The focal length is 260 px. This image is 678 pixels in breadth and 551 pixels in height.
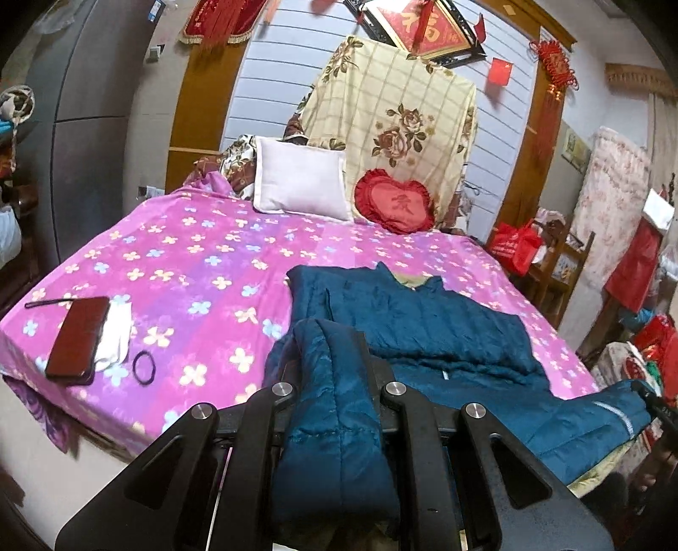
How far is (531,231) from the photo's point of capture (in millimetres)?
1273

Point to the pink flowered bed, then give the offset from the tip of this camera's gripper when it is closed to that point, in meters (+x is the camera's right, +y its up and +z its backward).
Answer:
(204, 254), offset (-0.295, 0.085, -0.403)

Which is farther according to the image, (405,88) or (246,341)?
(405,88)

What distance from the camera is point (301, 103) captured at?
1.04m

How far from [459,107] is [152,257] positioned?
1.48 metres

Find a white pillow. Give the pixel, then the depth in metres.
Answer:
(301, 182), 0.972 metres

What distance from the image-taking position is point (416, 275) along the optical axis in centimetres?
74.3

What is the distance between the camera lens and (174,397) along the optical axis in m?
0.24

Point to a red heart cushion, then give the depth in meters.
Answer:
(394, 204), 1.257 meters

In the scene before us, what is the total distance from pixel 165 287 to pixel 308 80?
1.26 metres

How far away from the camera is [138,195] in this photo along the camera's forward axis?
1.29m

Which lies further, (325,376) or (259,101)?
(259,101)

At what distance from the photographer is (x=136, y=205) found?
1.32 metres

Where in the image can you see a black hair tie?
[144, 368]

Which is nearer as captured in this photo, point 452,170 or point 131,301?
point 131,301

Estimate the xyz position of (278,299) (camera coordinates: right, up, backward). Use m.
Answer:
(-0.105, -0.041, -0.468)

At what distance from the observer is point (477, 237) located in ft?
5.11

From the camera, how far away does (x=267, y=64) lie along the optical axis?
101.2 cm

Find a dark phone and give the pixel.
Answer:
[79,339]

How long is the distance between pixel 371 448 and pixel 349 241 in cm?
80.6

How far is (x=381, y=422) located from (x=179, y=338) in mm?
345

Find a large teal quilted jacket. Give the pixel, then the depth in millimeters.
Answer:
(428, 326), 371 millimeters

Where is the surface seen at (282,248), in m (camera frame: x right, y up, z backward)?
(-0.136, 0.075, -0.664)
